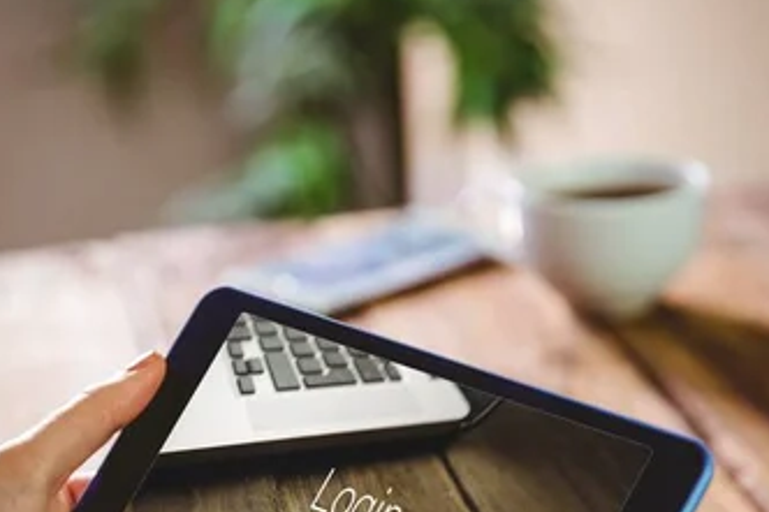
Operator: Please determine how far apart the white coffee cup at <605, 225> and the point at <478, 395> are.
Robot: 35.3 cm
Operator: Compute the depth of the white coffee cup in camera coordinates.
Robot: 98.2 cm
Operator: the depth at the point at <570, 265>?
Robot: 100.3 cm
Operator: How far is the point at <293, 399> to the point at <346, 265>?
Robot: 38.4 cm
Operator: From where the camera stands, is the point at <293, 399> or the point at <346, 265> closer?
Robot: the point at <293, 399>
